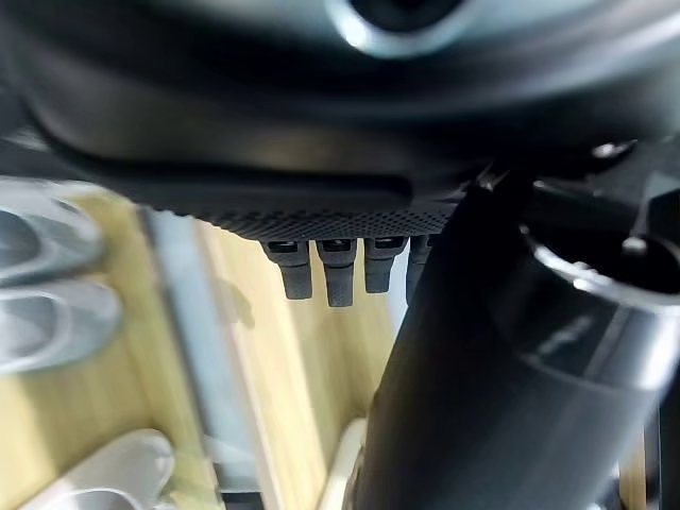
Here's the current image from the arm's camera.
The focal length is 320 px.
distance from camera to the surface at (406, 198)? Roughly is fine. Say it as you would aloud.
seven centimetres

Looking at this photo, is the surface at (363, 234) farther from the camera than the surface at (438, 454)? (Y/N)
Y

At what distance from the camera does the surface at (423, 213) appear? Roughly is fine. Say it as you would aloud.
eight centimetres

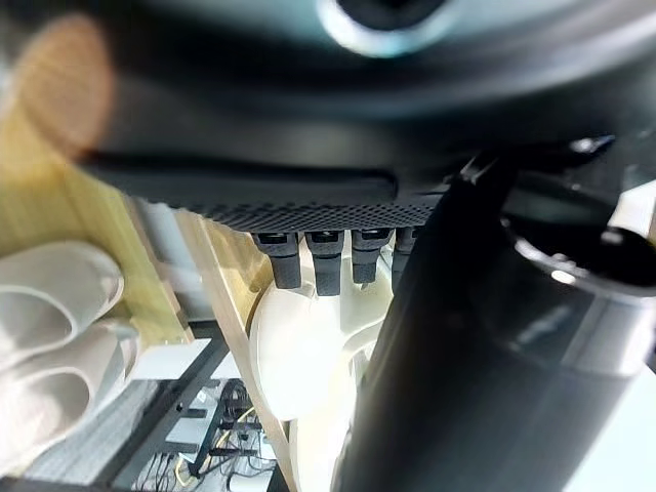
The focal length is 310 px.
distance from camera to the surface at (124, 172)? Roughly is fine. Say it as you would aloud.
six centimetres

Looking at this photo, is the surface at (643, 168) farther from the camera than the surface at (15, 232)? (Y/N)
N

At what distance from the camera does the surface at (215, 210) appear? Roughly is fine. Say it as you would aloud.
eight centimetres

